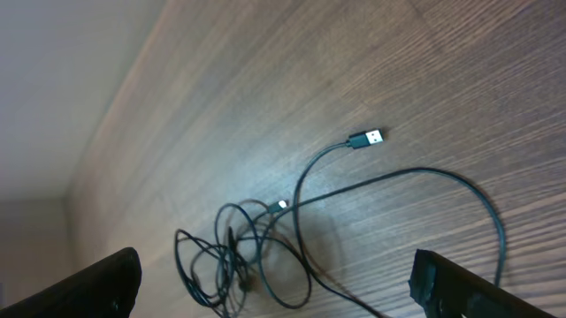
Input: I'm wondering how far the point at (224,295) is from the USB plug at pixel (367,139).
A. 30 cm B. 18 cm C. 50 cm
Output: A
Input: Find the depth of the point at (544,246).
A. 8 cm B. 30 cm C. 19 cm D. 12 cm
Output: C
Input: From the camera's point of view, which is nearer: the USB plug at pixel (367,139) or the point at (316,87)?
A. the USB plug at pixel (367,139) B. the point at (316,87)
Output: A
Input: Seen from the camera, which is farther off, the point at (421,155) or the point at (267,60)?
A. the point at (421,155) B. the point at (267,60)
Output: B
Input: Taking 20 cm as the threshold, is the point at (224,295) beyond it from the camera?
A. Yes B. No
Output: A
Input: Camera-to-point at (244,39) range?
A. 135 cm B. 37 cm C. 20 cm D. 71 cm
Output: B
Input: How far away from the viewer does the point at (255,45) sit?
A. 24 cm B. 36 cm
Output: B
